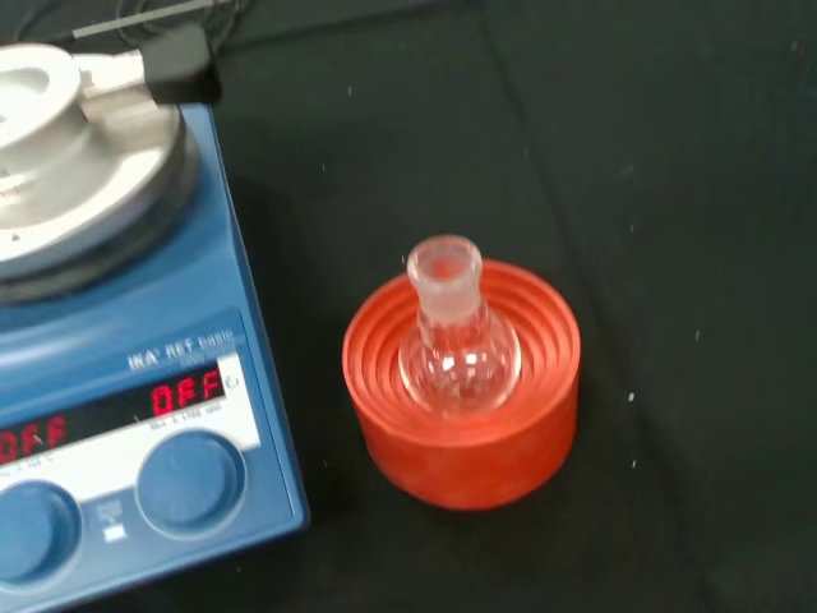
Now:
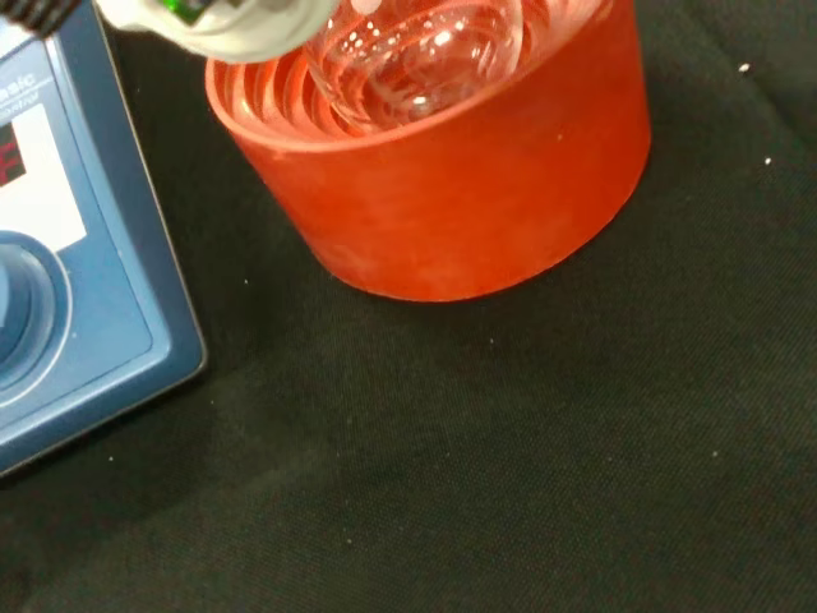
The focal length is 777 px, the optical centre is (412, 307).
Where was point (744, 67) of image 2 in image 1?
[631, 396]
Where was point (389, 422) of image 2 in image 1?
[413, 578]
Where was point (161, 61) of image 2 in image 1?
[266, 273]
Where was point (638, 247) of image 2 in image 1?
[561, 499]
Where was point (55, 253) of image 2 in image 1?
[240, 451]
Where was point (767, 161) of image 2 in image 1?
[634, 463]
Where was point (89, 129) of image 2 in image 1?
[266, 375]
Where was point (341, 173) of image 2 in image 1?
[420, 450]
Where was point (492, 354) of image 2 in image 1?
[474, 548]
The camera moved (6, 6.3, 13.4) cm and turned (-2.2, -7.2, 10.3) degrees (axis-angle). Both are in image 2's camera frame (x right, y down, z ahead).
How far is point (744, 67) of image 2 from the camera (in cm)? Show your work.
In image 1: (631, 396)
Lens distortion: small
With the camera's turn undone = (631, 396) rotated by (2.2, 7.2, -10.3) degrees = (750, 318)
Parallax in y = 318 - 67 = 251 px
Pixels from centre = 318 - 307 = 11 px
Depth = (focal length * move down - pixels from centre * move ahead) / parallax = (777 * 6.3 - 11 * 13.4) / 251 = (4895.1 - 147.4) / 251 = 4747.7 / 251 = 18.9 cm
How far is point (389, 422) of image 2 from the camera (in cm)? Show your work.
In image 1: (413, 578)
Lens distortion: small
With the camera's turn undone = (413, 578) rotated by (2.2, 7.2, -10.3) degrees = (556, 535)
Parallax in x = 556 - 389 = 167 px
Pixels from centre = 556 - 412 = 144 px
Depth = (focal length * move right - pixels from centre * move ahead) / parallax = (777 * 6 - 144 * 13.4) / 167 = (4662 - 1929.6) / 167 = 2732.4 / 167 = 16.4 cm
